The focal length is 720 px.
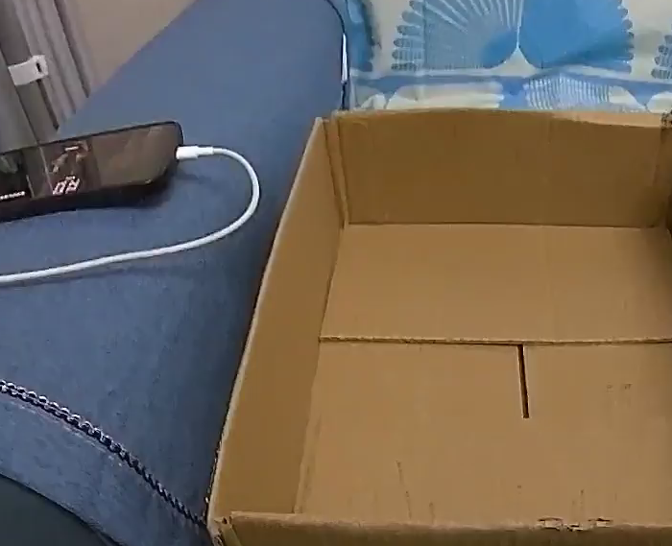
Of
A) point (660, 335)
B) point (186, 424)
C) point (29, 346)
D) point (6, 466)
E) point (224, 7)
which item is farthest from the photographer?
point (224, 7)

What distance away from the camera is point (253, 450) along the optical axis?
0.33 metres

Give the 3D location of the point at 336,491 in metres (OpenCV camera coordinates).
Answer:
(-0.001, 0.124, 0.393)

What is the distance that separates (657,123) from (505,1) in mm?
334

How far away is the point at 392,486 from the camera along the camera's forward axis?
39.2cm

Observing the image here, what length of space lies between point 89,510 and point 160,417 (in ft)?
0.23

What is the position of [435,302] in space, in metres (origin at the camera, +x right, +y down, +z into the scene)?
(0.070, 0.021, 0.505)

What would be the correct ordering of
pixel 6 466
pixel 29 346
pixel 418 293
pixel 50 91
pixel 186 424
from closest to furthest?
pixel 6 466
pixel 29 346
pixel 186 424
pixel 418 293
pixel 50 91

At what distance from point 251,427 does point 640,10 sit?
0.66m

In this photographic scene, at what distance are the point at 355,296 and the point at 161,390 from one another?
19.4 centimetres

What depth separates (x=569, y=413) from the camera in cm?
41.6

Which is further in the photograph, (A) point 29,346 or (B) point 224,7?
(B) point 224,7

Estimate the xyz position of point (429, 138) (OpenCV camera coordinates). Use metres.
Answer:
(0.068, -0.102, 0.527)

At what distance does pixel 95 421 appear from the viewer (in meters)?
0.32

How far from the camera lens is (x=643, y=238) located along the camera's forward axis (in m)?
0.53

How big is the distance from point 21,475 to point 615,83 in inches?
28.96

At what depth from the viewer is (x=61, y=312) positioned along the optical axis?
0.35 m

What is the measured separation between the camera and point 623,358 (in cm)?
44.3

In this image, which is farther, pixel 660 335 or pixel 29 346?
pixel 660 335

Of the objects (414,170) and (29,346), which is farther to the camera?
(414,170)

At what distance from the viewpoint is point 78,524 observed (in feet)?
0.97

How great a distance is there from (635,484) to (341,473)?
17.2 centimetres

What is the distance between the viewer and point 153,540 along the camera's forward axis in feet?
1.03
